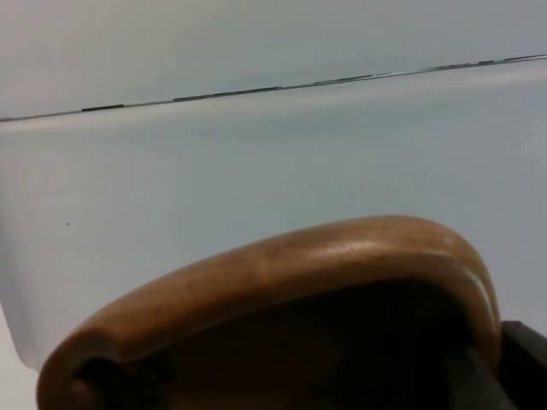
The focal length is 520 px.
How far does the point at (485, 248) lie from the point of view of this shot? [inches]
I'd estimate 21.1 inches.

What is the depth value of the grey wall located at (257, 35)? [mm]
474 millimeters or so.

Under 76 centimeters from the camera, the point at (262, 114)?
Yes.

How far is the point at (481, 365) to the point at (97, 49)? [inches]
That's roughly 18.4 inches.

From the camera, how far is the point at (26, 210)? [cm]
It's about 54.0 centimeters away.

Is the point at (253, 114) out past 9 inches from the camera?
Yes.

